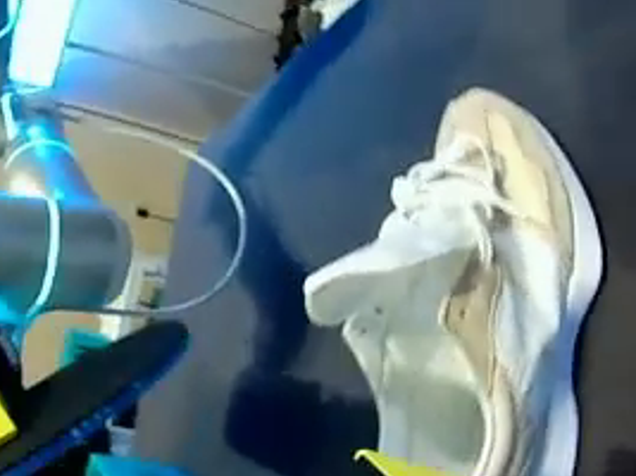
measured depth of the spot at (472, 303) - 9.0in.
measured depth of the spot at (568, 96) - 12.5in.
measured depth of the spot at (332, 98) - 24.3in.
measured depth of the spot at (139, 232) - 85.1in.
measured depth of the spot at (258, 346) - 24.5in.
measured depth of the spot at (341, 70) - 24.0in.
